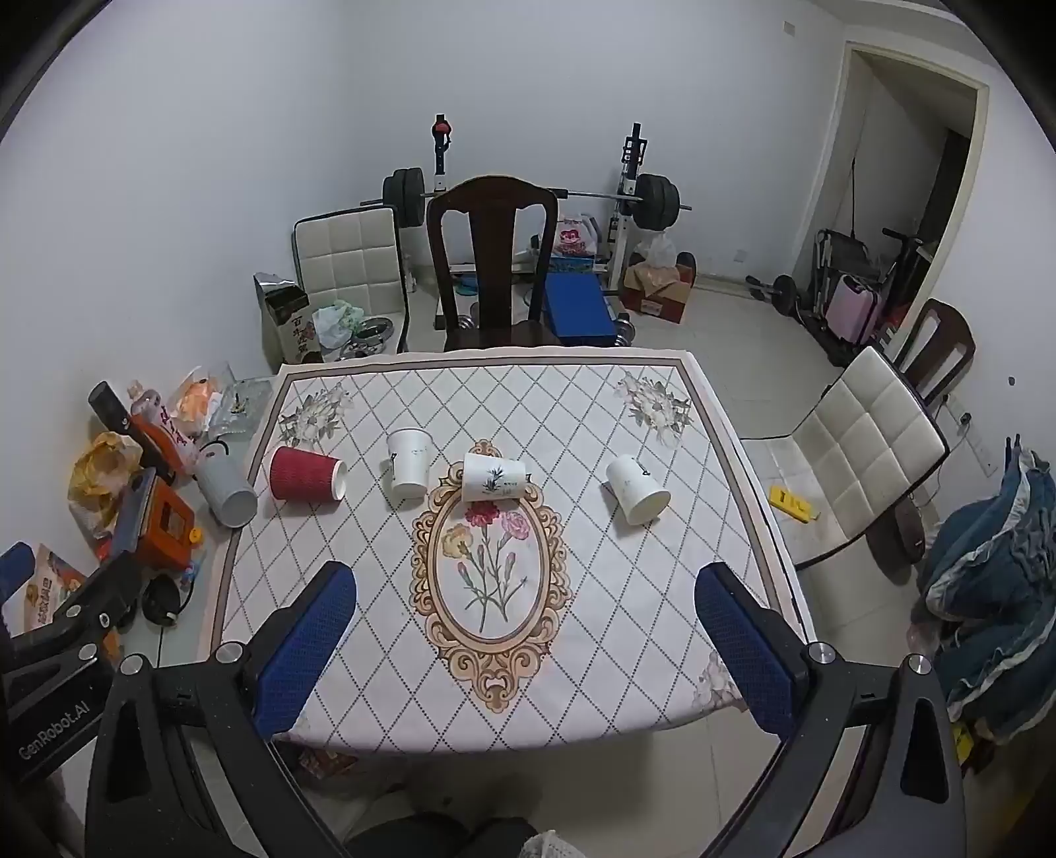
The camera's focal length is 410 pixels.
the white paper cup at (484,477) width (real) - 58 mm
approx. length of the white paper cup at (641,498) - 103 mm
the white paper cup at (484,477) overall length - 89 mm
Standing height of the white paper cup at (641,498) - 67 mm
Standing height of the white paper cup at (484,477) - 67 mm
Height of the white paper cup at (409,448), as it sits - 66 mm
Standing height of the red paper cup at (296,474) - 81 mm
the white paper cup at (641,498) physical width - 58 mm
